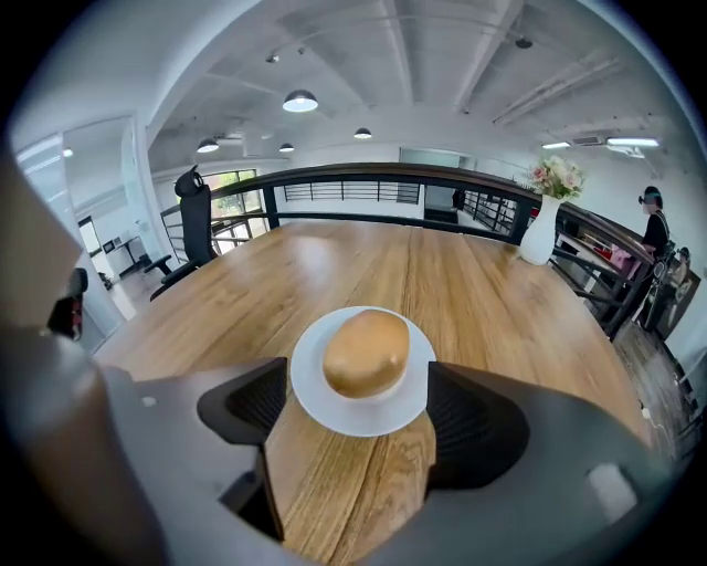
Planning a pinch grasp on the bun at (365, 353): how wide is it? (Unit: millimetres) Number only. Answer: 66
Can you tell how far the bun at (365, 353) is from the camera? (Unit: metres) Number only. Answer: 0.124
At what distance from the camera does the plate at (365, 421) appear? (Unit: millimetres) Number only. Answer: 118
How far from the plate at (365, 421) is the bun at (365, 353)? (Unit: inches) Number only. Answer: 2.6
